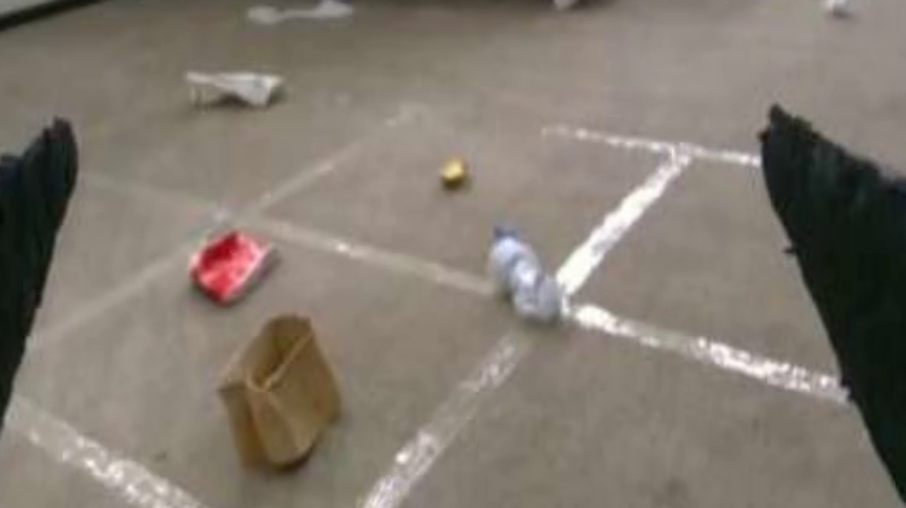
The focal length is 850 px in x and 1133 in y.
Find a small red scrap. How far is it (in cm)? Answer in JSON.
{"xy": [229, 262], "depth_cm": 131.2}
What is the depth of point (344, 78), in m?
2.24
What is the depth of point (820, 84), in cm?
186.0
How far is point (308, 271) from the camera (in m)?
1.34
